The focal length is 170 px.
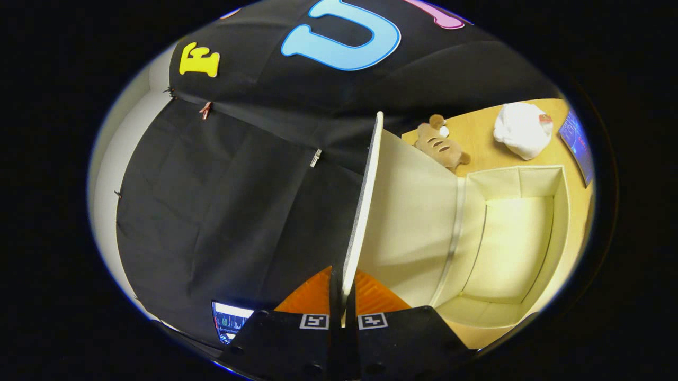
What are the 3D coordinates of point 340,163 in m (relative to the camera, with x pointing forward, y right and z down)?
(0.916, -0.016, -0.211)

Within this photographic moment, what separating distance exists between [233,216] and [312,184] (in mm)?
405

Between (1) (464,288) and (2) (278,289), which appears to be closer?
(1) (464,288)

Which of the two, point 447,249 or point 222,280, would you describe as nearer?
point 447,249

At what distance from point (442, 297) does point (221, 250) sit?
782 millimetres

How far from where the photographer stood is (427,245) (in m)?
0.203

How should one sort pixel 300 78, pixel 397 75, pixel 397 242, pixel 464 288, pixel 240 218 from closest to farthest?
pixel 397 242, pixel 464 288, pixel 397 75, pixel 300 78, pixel 240 218

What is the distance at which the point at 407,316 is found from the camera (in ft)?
0.200

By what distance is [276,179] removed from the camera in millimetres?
748

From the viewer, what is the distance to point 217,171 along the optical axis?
2.038 feet

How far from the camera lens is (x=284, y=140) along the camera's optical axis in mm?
794

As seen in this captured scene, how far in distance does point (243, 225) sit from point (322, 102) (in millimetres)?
691

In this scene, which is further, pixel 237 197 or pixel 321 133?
pixel 321 133

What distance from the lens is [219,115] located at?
63.6 centimetres

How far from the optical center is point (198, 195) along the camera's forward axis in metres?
0.564

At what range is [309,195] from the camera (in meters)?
0.813

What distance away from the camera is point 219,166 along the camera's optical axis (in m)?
0.627

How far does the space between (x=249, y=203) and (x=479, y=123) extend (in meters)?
0.958

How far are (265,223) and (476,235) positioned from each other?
0.744 m

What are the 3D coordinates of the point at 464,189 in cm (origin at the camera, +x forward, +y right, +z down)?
(24.9, 21.1, -1.7)

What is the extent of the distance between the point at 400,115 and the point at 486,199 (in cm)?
52.5

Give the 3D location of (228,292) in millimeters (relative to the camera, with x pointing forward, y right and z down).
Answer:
(540, -520, 493)

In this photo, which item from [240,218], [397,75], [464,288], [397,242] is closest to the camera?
[397,242]
